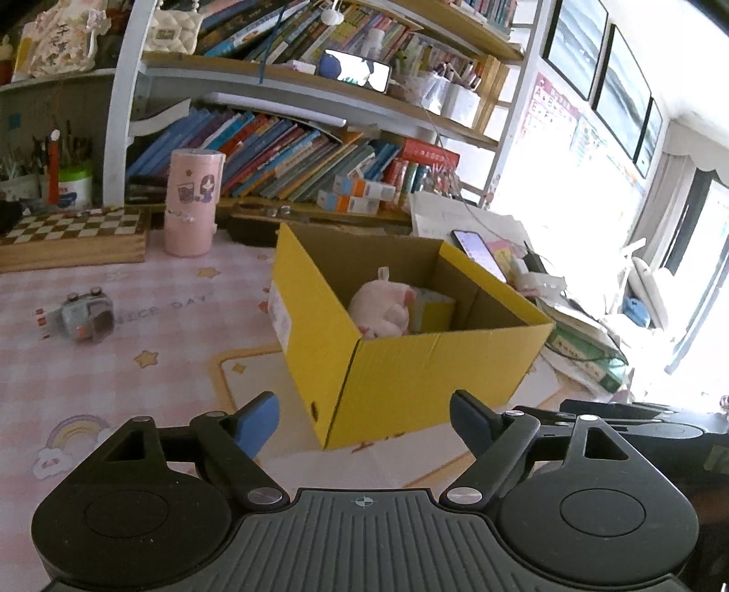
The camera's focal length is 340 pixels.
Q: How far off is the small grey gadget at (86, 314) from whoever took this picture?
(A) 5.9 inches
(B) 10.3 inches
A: B
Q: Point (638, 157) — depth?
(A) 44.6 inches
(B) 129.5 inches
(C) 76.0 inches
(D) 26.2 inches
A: C
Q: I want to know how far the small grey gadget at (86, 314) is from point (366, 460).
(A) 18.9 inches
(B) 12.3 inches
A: B
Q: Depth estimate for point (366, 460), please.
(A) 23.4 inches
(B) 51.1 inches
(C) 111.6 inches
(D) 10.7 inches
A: D
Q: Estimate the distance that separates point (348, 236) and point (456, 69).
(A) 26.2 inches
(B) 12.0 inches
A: A
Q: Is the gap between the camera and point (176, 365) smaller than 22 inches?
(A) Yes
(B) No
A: A
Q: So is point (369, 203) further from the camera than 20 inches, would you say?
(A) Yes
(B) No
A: A
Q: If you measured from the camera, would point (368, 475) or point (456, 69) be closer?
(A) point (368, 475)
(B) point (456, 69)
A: A
